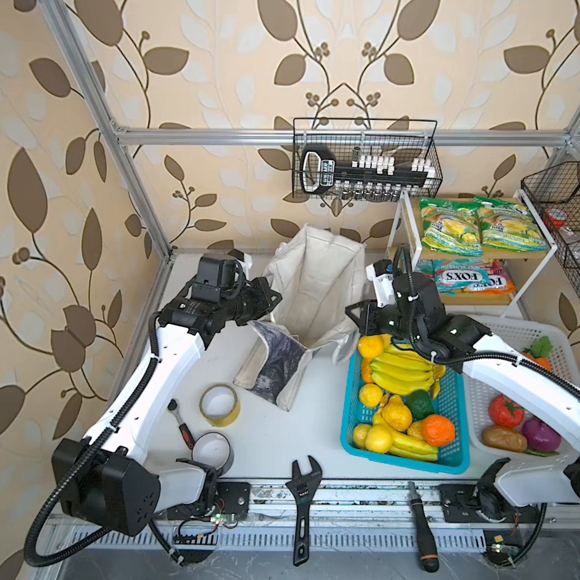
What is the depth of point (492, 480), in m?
0.650
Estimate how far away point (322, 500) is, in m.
0.768
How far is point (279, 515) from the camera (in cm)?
74.4
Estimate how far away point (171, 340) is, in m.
0.503
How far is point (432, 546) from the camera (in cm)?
69.1
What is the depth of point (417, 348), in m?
0.584
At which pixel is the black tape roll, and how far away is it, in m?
(219, 473), 0.795 m
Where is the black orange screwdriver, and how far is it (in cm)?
(428, 547), 68.7 cm
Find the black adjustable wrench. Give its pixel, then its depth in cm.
(301, 485), 76.8 cm
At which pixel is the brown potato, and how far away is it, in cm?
(500, 437), 78.7 cm
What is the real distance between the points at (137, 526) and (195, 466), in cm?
24.1
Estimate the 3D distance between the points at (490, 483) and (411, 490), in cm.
18.4
